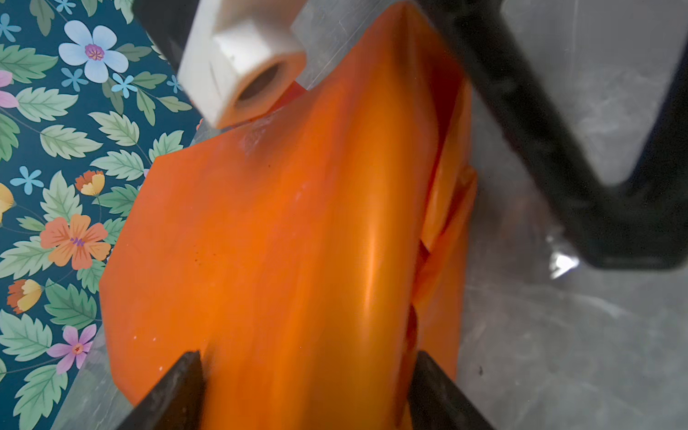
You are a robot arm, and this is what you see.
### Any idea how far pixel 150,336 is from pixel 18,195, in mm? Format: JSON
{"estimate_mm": 422}

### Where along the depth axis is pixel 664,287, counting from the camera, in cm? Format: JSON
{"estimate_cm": 10.6}

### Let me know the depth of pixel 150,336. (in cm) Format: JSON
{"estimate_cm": 13.2}

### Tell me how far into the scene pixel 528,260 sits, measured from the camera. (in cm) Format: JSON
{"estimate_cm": 13.0}

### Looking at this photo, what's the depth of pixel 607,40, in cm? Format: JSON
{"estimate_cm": 14.8}

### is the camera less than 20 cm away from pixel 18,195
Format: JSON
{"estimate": false}

